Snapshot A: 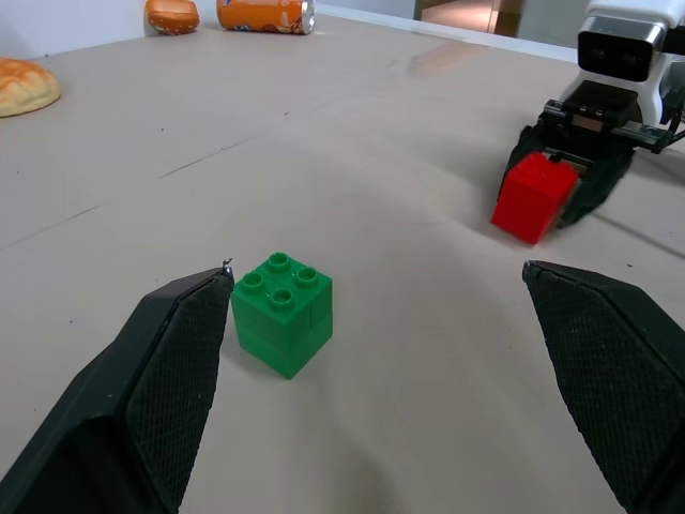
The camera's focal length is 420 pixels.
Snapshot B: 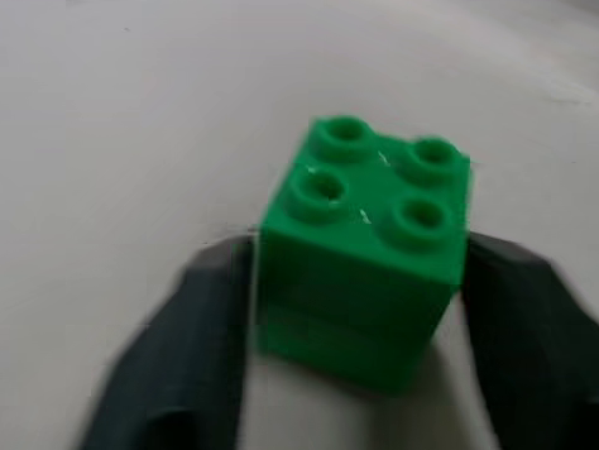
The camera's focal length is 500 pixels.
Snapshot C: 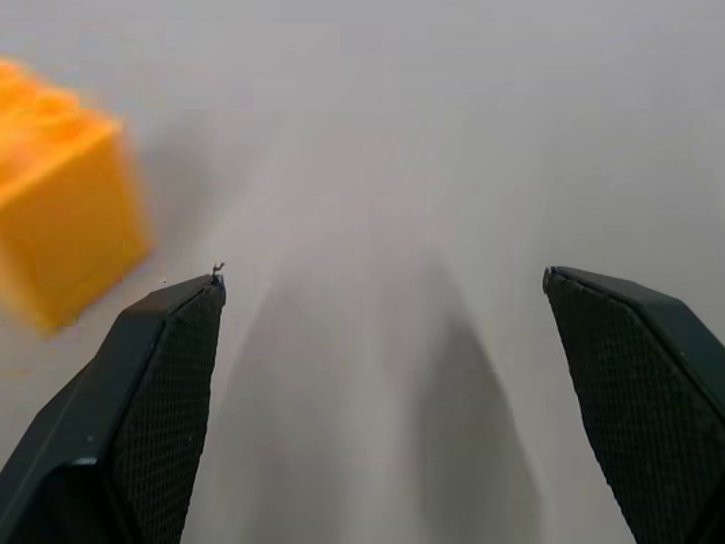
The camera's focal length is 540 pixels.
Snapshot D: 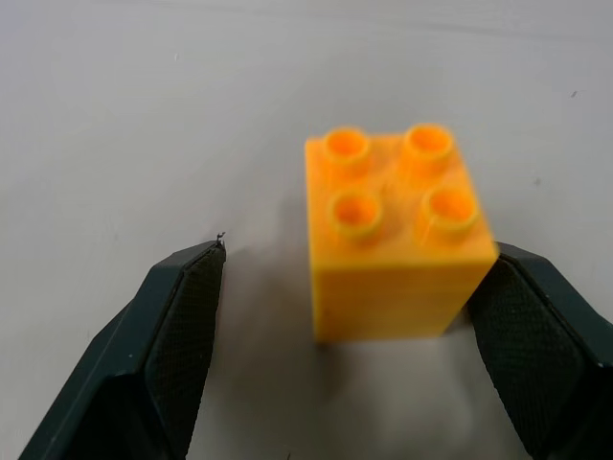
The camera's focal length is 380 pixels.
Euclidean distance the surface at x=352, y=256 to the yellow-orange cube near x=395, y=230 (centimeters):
1.0
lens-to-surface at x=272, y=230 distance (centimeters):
10.8
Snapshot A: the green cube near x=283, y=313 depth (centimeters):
17.4
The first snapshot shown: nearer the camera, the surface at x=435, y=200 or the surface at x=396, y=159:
surface at x=435, y=200
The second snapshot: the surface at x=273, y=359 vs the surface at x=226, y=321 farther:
surface at x=273, y=359
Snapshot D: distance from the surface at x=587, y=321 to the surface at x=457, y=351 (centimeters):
3.4
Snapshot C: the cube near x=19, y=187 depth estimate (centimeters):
9.7
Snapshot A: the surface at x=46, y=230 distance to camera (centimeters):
28.8
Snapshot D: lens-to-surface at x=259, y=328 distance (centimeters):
9.3
